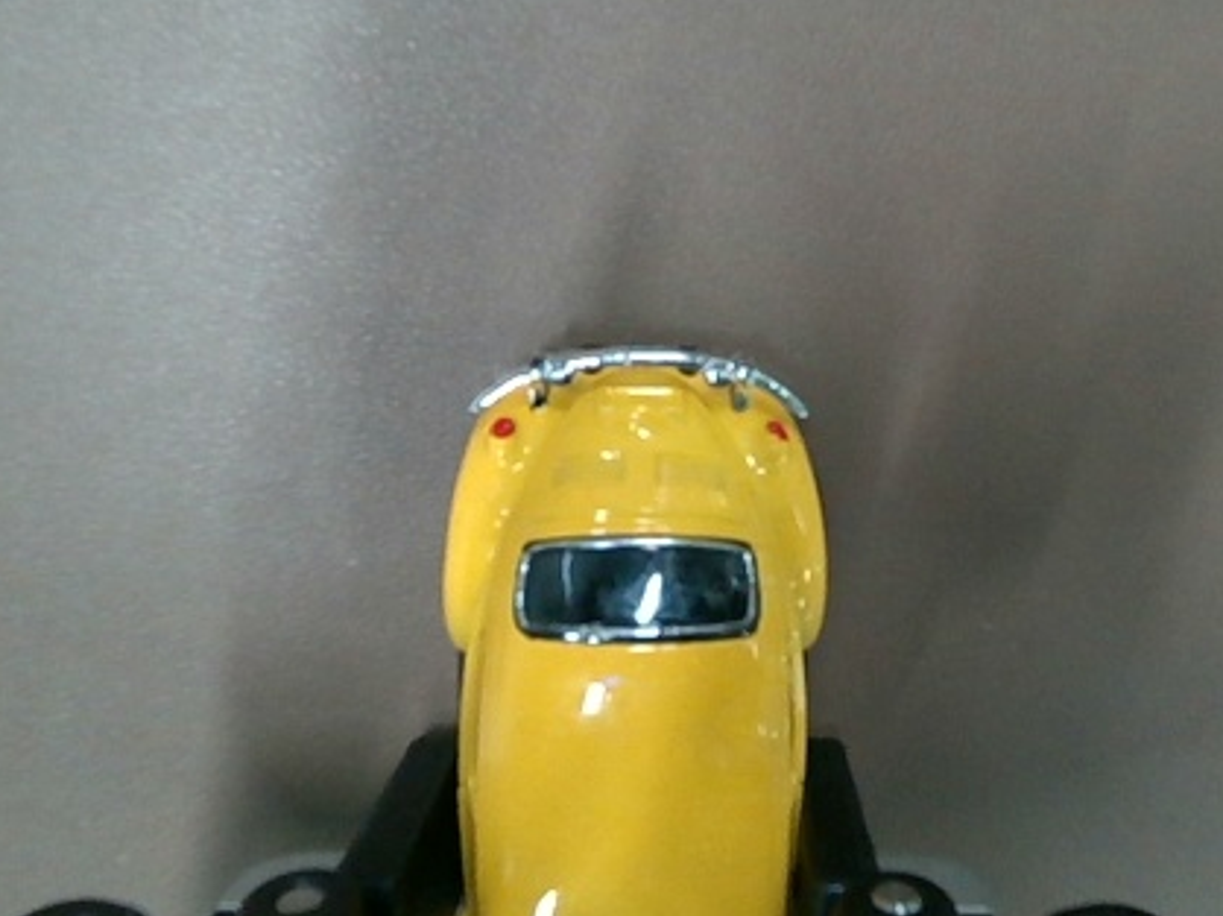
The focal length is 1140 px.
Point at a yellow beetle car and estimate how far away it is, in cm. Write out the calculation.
Location: (633, 595)
Opposite edges: (460, 703), (803, 703)
Size in pixels = 803 - 460 = 343 px
Actual size ≈ 3.8 cm
Distance from the camera = focal length * actual size / size in pixels = 1140 * 3.8 / 343 = 12.6 cm
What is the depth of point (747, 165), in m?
0.146
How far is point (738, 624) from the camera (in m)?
0.123
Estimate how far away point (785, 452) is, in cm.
13.4
